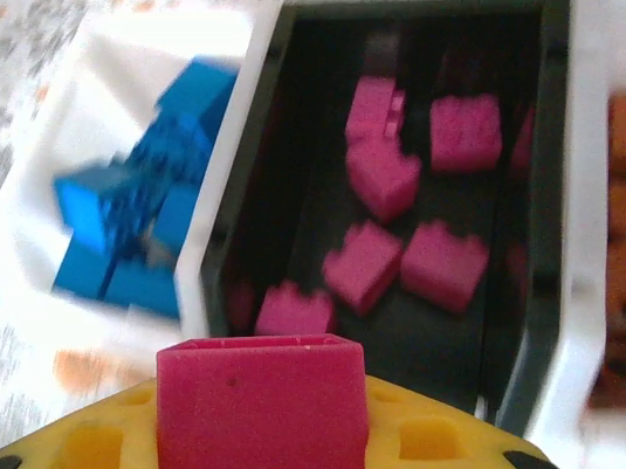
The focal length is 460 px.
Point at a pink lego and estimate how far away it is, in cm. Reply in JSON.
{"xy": [261, 411], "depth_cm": 6.5}
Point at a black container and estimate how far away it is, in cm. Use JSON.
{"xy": [451, 342], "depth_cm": 20.9}
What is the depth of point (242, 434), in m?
0.065
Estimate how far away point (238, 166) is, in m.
0.190
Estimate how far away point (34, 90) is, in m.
0.376
